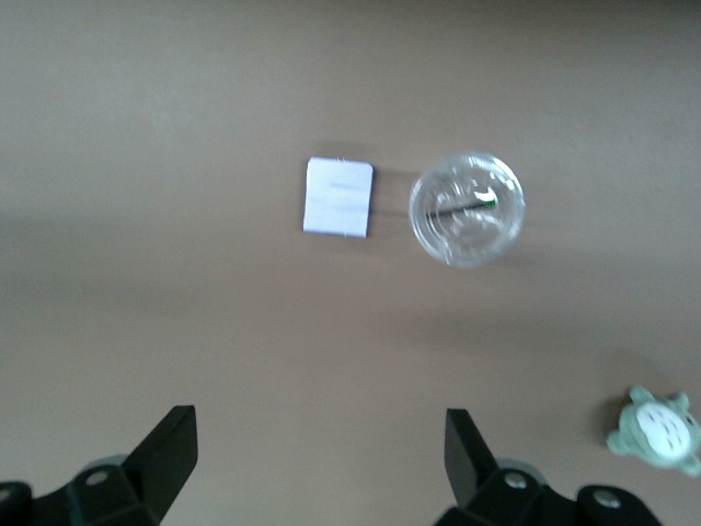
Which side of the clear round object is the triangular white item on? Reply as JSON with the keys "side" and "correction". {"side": "left", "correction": "The white item is roughly rectangular, not triangular."}
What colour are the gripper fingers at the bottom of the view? Black
Can you tell how far the point at pixel (337, 198) is from the camera? Roughly 19.4 in
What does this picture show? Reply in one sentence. Two black gripper fingers reach in over a plain surface holding a small pale block-like item, a round clear transparent object and a small plush toy.
please estimate depth for the spot at pixel (645, 35) Roughly 18.3 in
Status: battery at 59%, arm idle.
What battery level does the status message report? 59%
